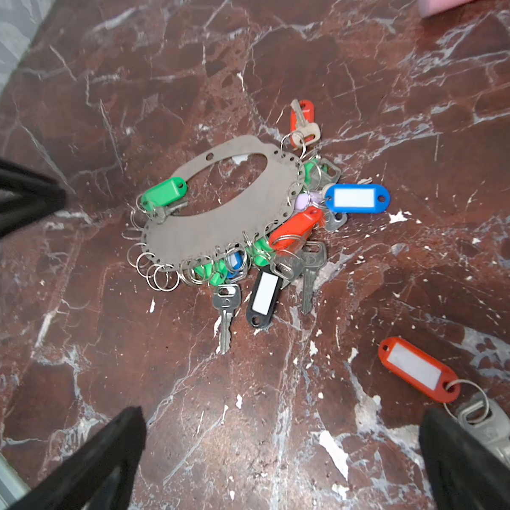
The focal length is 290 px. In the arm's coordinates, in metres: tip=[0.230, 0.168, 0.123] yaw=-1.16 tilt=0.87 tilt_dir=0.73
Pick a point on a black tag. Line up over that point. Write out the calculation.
Black tag: at (263, 293)
Where the gripper would land: (334, 393)
Offset right in the image ≈ -0.050 m
Offset up in the image ≈ 0.068 m
Image right, in the arm's axes = (cos(yaw), sin(yaw)) = (cos(-1.16), sin(-1.16)) = (0.399, -0.917)
Image up, in the arm's axes = (-sin(yaw), cos(yaw)) = (0.917, 0.399)
Move = offset right × image right + offset up × image up = -0.050 × (0.399, -0.917) + 0.068 × (0.917, 0.399) = (0.042, 0.073) m
Goal = tip + move = (0.230, 0.168) + (0.042, 0.073) = (0.272, 0.241) m
Length of the move = √(0.042² + 0.073²) = 0.084 m
Lined up already (within 0.02 m)? 0.084 ≥ 0.02, so no
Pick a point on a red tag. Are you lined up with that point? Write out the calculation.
Red tag: at (297, 228)
Where the gripper would land: (334, 393)
Offset right in the image ≈ -0.017 m
Offset up in the image ≈ 0.110 m
Image right, in the arm's axes = (cos(yaw), sin(yaw)) = (cos(-1.16), sin(-1.16)) = (0.399, -0.917)
Image up, in the arm's axes = (-sin(yaw), cos(yaw)) = (0.917, 0.399)
Move = offset right × image right + offset up × image up = -0.017 × (0.399, -0.917) + 0.110 × (0.917, 0.399) = (0.094, 0.059) m
Goal = tip + move = (0.230, 0.168) + (0.094, 0.059) = (0.324, 0.227) m
Length of the move = √(0.094² + 0.059²) = 0.111 m
Lined up (within 0.02 m)? 0.111 ≥ 0.02, so no
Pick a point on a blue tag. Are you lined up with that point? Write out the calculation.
Blue tag: at (358, 199)
Where the gripper would land: (334, 393)
Offset right in the image ≈ 0.029 m
Offset up in the image ≈ 0.129 m
Image right, in the arm's axes = (cos(yaw), sin(yaw)) = (cos(-1.16), sin(-1.16)) = (0.399, -0.917)
Image up, in the arm's axes = (-sin(yaw), cos(yaw)) = (0.917, 0.399)
Move = offset right × image right + offset up × image up = 0.029 × (0.399, -0.917) + 0.129 × (0.917, 0.399) = (0.130, 0.025) m
Goal = tip + move = (0.230, 0.168) + (0.130, 0.025) = (0.360, 0.193) m
Length of the move = √(0.130² + 0.025²) = 0.132 m
Lined up (within 0.02 m)? 0.132 ≥ 0.02, so no
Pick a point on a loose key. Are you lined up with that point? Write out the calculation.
Loose key: at (485, 426)
Where the gripper would land: (334, 393)
Offset right in the image ≈ 0.085 m
Offset up in the image ≈ -0.014 m
Image right, in the arm's axes = (cos(yaw), sin(yaw)) = (cos(-1.16), sin(-1.16)) = (0.399, -0.917)
Image up, in the arm's axes = (-sin(yaw), cos(yaw)) = (0.917, 0.399)
Move = offset right × image right + offset up × image up = 0.085 × (0.399, -0.917) + (-0.014) × (0.917, 0.399) = (0.021, -0.084) m
Goal = tip + move = (0.230, 0.168) + (0.021, -0.084) = (0.251, 0.084) m
Length of the move = √(0.021² + (-0.084)²) = 0.087 m
Lined up (within 0.02 m)? 0.087 ≥ 0.02, so no
